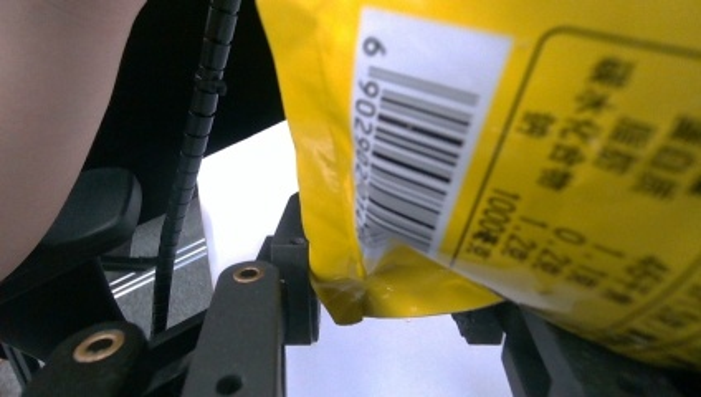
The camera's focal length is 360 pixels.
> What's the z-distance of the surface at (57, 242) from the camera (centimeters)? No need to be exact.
22
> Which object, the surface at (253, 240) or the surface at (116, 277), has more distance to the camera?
surface at (116, 277)
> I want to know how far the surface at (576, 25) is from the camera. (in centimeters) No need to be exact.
4
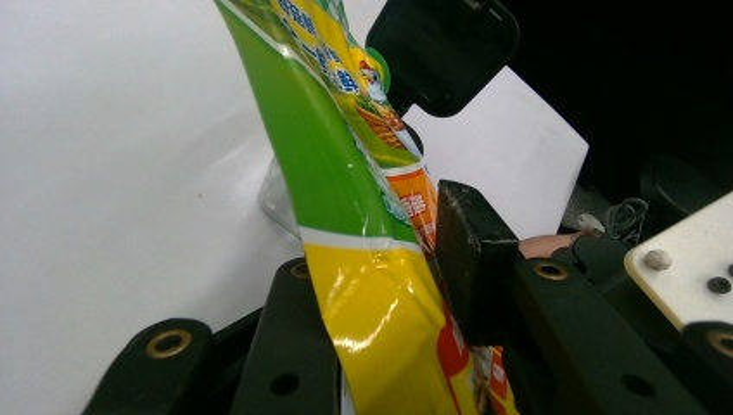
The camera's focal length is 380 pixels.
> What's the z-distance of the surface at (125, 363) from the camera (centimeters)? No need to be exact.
6
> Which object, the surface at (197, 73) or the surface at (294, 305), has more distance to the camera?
surface at (197, 73)
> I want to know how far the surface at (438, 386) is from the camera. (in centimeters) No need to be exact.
7
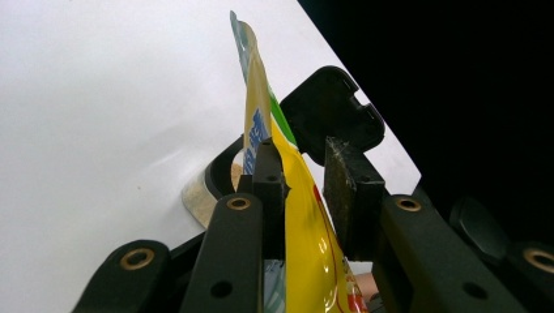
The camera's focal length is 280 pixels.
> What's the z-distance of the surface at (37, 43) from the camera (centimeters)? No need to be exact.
25
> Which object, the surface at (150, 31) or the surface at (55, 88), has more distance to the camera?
surface at (150, 31)
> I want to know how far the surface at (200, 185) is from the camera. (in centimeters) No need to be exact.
24
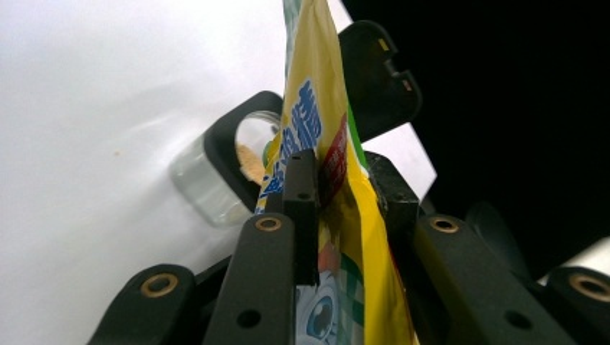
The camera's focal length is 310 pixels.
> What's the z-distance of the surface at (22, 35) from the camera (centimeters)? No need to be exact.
21
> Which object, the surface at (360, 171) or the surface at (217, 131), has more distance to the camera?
surface at (217, 131)
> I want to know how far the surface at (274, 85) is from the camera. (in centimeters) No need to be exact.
34
